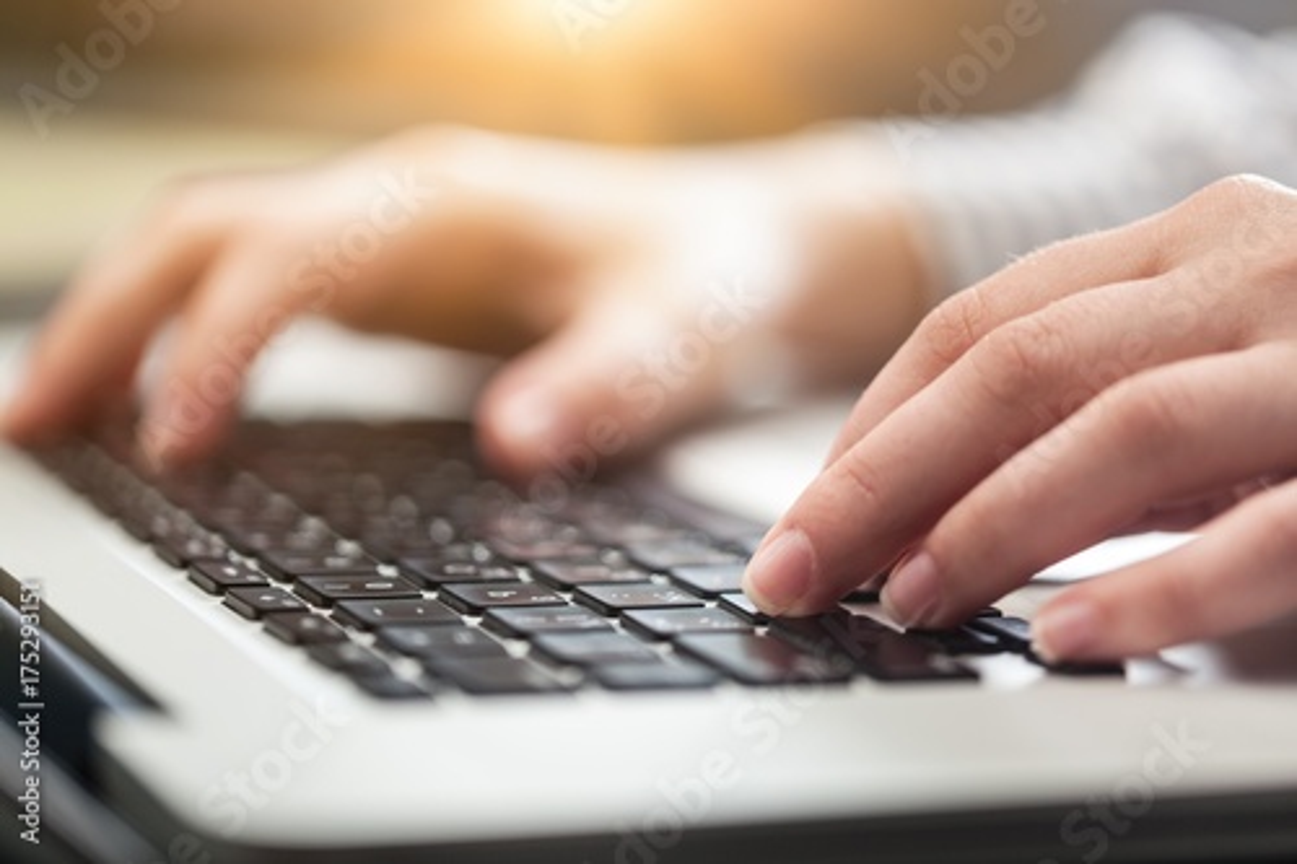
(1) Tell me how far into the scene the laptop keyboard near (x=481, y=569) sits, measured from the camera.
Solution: 467 mm
